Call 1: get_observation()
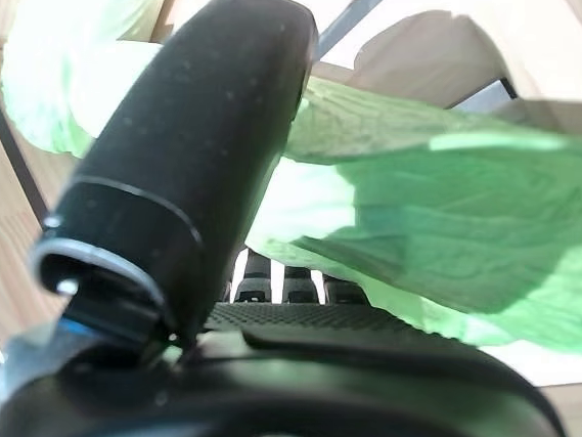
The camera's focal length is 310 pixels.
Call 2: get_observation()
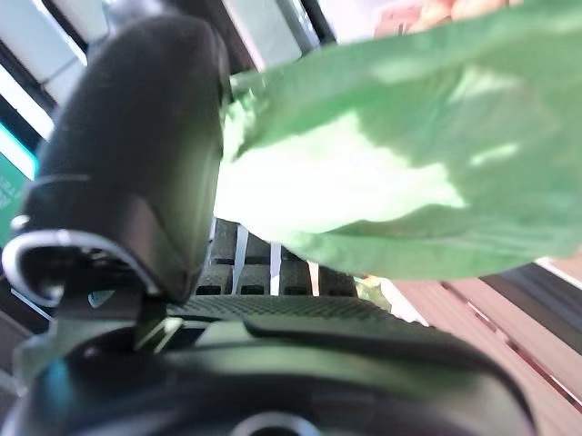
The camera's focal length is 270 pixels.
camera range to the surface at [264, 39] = 1.887 m
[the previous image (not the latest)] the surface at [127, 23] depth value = 0.198 m
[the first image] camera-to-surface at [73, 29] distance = 0.192 m
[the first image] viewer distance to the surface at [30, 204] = 0.259 m
